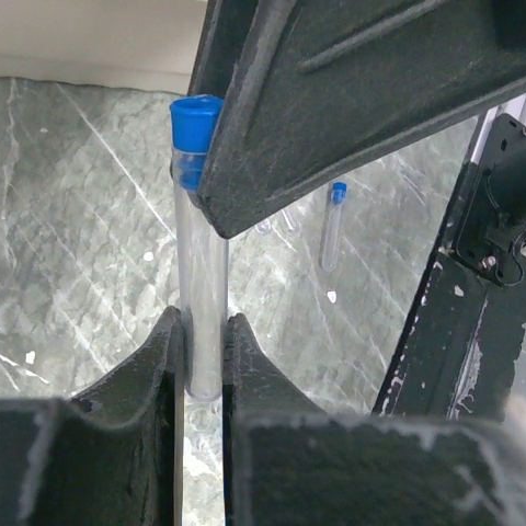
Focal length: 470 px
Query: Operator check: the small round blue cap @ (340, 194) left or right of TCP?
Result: Right, no doubt.
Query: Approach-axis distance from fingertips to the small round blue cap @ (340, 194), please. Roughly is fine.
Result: 24 cm along the approach axis.
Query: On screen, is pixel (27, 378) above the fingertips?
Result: No.
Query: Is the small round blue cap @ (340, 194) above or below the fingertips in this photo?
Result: The small round blue cap @ (340, 194) appears above the fingertips in the photo.
